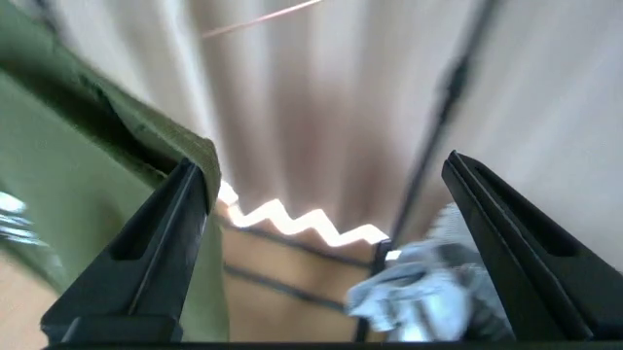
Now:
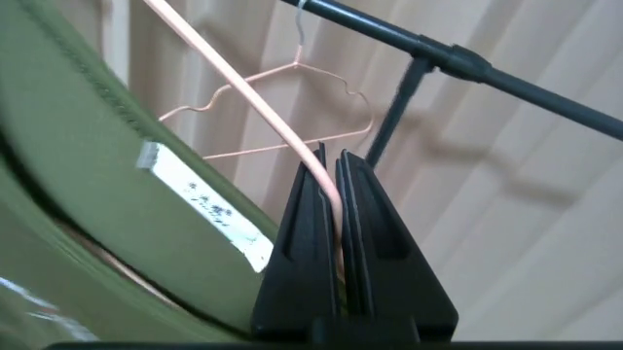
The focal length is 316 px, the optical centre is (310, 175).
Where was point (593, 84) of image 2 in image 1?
out of view
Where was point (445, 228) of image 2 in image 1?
[603, 62]
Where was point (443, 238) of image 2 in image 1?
[598, 77]
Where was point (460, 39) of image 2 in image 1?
out of view
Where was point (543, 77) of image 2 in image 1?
out of view
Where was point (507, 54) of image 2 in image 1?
out of view
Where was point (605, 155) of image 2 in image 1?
out of view
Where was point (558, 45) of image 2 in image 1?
out of view
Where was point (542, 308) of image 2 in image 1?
out of view
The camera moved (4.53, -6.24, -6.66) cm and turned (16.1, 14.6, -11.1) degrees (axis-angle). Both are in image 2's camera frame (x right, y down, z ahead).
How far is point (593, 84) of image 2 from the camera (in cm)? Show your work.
In image 1: out of view, so can't triangulate
Estimated depth: about 49.7 cm
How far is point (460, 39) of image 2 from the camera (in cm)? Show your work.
In image 1: out of view, so can't triangulate
Estimated depth: about 50.0 cm
